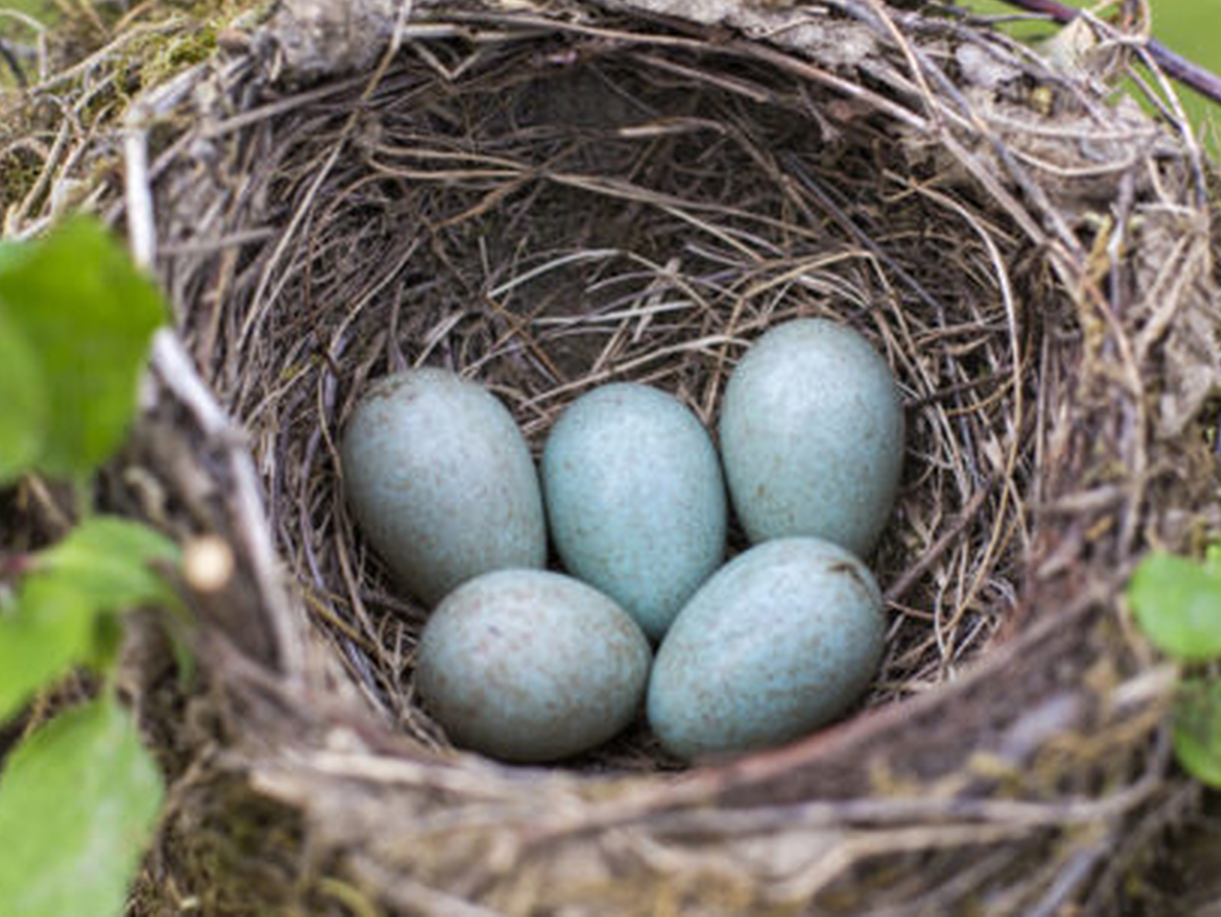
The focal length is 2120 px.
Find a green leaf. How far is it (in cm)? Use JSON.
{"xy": [82, 338], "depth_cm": 18.3}
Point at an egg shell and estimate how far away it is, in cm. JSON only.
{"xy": [636, 500], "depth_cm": 26.7}
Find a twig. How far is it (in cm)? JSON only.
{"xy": [215, 416], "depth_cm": 20.2}
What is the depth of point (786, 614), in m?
0.24
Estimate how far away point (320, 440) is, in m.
0.26
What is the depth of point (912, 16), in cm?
25.4
